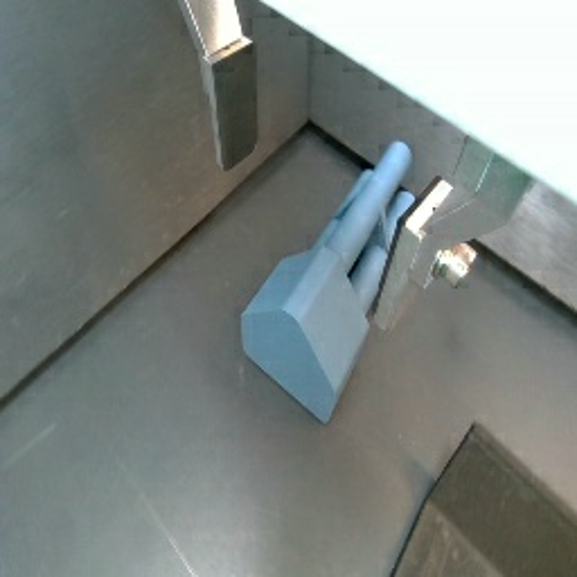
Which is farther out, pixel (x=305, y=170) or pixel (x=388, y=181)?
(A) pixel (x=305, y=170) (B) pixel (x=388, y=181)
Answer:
A
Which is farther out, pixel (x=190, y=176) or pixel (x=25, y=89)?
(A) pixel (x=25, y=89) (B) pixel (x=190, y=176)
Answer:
B
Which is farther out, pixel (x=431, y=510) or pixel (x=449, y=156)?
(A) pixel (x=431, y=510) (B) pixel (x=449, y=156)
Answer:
B
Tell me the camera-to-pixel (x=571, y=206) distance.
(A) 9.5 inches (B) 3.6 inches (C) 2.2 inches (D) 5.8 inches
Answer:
A
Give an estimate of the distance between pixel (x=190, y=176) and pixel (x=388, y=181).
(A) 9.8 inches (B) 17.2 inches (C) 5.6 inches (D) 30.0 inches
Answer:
C
